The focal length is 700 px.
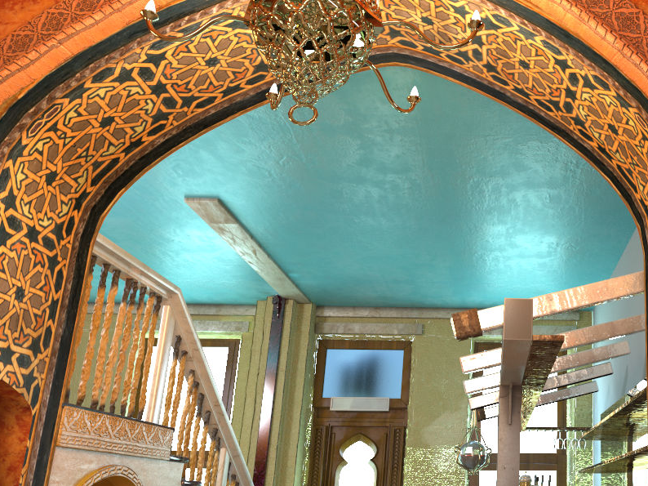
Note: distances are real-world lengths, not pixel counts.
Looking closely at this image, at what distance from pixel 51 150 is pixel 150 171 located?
115 inches

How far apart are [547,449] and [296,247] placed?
4.96 meters

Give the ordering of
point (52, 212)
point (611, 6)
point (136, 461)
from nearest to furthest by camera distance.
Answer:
point (611, 6) < point (52, 212) < point (136, 461)

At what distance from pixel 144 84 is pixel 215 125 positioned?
67 centimetres

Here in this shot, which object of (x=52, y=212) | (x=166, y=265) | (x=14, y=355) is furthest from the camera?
(x=166, y=265)

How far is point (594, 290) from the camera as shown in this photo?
14.2 feet

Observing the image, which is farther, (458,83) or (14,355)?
(458,83)

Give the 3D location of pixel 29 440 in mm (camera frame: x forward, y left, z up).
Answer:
(4452, 1593, -1135)

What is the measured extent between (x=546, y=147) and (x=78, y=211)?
3.58 metres

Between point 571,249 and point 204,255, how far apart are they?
4.69m

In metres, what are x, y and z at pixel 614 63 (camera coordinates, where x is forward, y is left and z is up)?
(3.52, -1.48, 0.96)

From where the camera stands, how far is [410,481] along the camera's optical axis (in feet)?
33.9

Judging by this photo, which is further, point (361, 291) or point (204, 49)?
point (361, 291)

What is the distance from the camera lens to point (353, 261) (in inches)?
371

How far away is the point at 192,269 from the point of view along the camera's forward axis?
10336 mm

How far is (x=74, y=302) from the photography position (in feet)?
16.0

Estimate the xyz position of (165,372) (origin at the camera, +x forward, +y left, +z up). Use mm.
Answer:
(6188, 1240, -1075)

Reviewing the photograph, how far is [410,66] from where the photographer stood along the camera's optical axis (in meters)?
5.09

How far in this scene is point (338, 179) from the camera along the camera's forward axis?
23.4 ft

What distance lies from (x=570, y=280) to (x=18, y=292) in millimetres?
6955

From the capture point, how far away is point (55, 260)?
4724 mm

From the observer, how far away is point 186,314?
6.41 meters
